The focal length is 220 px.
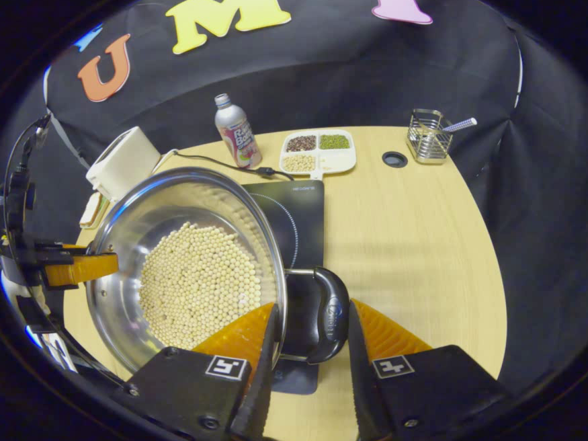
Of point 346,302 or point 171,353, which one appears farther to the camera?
point 346,302

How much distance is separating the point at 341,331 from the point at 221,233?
6.22 inches

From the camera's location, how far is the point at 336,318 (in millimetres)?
121

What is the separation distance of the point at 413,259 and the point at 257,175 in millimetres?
328

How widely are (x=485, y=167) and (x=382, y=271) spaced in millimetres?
691

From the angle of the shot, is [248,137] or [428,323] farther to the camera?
[248,137]

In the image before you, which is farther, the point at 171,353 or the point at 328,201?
the point at 328,201

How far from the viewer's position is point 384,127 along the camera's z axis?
438 millimetres

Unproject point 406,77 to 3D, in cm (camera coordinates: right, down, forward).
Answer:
(27.3, -40.9, 37.1)

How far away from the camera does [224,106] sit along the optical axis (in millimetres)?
309

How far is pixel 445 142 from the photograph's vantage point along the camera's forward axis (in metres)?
0.29

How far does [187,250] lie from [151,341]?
0.457ft

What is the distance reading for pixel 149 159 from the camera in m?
0.50

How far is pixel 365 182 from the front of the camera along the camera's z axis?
354 mm

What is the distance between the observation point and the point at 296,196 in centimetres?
31.7

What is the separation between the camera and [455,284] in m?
0.22

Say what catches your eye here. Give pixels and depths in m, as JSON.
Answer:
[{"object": "pot", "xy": [145, 216], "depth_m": 0.209}]

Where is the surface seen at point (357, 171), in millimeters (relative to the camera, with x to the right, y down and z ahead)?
(114, -100, 371)
